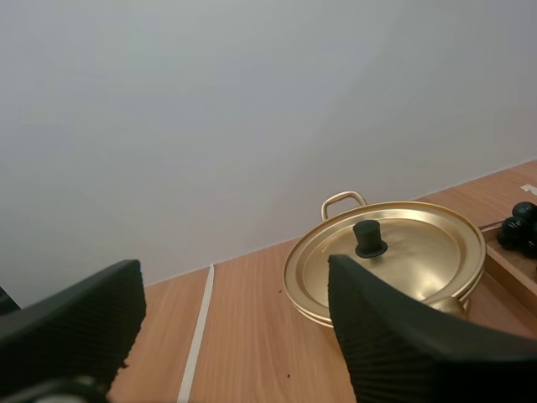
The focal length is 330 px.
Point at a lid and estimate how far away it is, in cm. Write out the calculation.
Position in the image: (419, 252)
Endpoints: (290, 252), (479, 280)
Size in the image = √((479 − 290)² + (280 − 252)²) = 191 px
Physical size ≈ 16.3 cm
Depth = focal length × physical size ÷ size in the image = 330 × 16.3 ÷ 191 = 28.2 cm
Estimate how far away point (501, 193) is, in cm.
42.6
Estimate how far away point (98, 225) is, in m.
0.48
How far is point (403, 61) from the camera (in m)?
0.42
